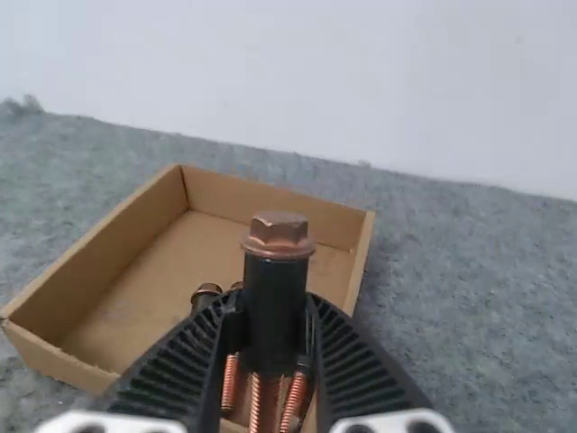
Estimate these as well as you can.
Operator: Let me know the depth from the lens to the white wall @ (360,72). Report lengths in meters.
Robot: Approx. 0.339m
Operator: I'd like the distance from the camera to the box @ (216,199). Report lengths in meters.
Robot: Approx. 0.297m
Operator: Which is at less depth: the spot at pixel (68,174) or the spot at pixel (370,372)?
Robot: The spot at pixel (370,372)
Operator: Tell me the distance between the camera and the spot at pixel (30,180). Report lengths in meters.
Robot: Approx. 0.330m
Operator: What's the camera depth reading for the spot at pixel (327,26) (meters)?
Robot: Approx. 0.323m
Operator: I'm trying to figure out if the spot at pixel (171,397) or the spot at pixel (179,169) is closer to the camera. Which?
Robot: The spot at pixel (171,397)
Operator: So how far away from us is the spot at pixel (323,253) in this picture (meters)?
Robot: Approx. 0.284m
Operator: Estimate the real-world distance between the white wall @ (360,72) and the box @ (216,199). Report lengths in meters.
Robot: Approx. 0.160m
